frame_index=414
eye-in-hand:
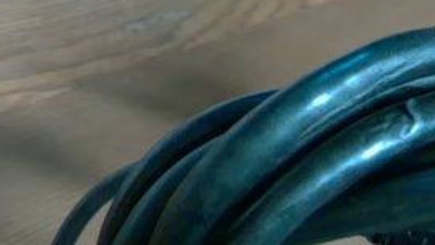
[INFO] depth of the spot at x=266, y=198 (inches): 2.8
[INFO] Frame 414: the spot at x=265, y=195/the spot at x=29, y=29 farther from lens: spot at x=29, y=29
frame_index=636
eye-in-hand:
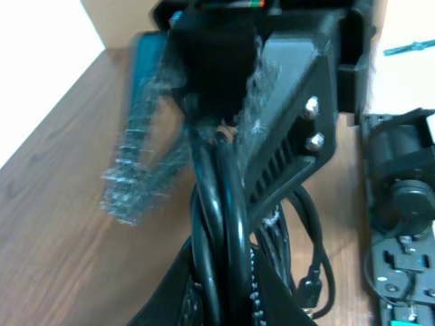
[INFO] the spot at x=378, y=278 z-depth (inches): 12.9
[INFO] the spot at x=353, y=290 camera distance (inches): 13.7
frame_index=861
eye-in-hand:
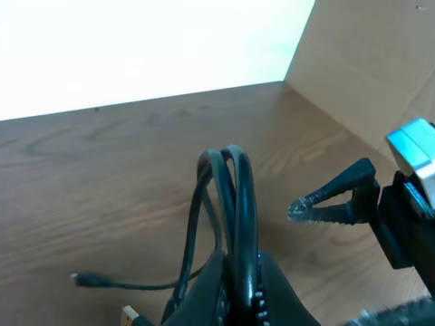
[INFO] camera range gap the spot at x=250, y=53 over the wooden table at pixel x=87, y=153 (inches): 11.3
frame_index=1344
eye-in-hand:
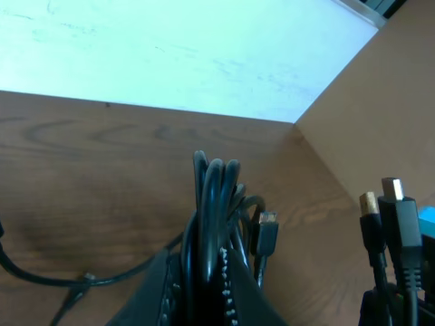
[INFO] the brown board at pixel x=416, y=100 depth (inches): 30.3
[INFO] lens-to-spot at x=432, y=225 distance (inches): 6.1
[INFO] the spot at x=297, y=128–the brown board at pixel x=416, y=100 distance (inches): 13.6
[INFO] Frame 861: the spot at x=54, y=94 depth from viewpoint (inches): 24.9
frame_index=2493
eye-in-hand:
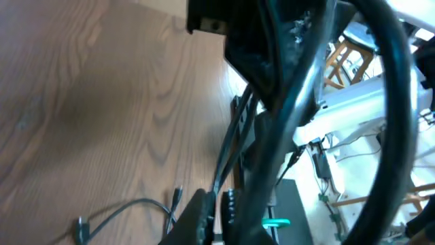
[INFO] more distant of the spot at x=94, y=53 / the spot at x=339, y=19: spot at x=94, y=53
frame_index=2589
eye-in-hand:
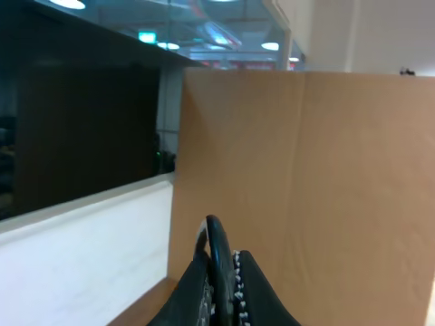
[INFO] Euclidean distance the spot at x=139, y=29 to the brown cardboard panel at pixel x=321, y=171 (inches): 29.7
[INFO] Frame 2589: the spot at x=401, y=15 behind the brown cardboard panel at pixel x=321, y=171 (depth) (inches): 88.8
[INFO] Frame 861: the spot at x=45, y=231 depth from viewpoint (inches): 17.9
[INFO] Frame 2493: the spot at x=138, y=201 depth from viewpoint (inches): 15.6
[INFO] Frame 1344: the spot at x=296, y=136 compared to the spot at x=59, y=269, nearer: spot at x=59, y=269
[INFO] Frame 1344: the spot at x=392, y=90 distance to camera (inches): 31.9
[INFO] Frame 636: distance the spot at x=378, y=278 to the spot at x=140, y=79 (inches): 13.3
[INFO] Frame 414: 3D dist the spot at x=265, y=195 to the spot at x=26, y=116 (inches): 15.7
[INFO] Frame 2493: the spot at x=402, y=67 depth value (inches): 1.8
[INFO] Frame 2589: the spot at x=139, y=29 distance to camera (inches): 39.2
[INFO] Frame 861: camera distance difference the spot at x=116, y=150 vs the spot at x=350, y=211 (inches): 14.0
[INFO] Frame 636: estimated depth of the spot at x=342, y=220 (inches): 16.1
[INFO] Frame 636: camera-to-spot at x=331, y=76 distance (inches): 4.4
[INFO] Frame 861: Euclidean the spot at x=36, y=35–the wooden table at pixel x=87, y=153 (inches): 8.9
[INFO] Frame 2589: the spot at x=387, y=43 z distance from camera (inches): 126.3
